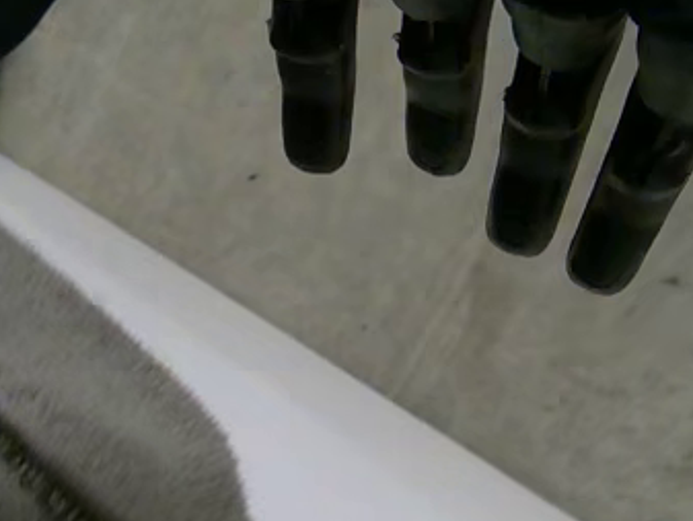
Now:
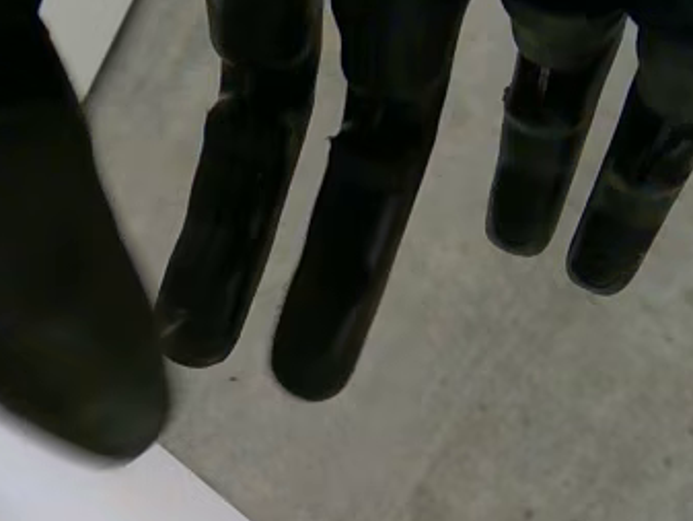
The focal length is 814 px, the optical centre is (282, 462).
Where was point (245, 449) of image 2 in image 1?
[273, 255]
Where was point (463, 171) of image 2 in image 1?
out of view
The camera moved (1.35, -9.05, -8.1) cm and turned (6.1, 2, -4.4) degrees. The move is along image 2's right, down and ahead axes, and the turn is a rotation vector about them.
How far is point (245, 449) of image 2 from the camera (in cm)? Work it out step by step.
Same point in image 1: (273, 255)
Lens distortion: small
Corrected for the turn = (273, 255) rotated by (-6.1, -2, 4.4) degrees = (257, 344)
Parallax in y = 344 - 449 = -105 px
Pixels from centre = 344 - 462 = -118 px
Depth = (focal length * move down - pixels from centre * move ahead) / parallax = (814 * (-9.05) - (-118) * (-8.1)) / (-105) = (-7366.7 - 955.8) / (-105) = -8322.5 / (-105) = 79.3 cm
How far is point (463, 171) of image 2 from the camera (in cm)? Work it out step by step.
Same point in image 1: out of view, so can't triangulate
Depth ~ 69.2 cm
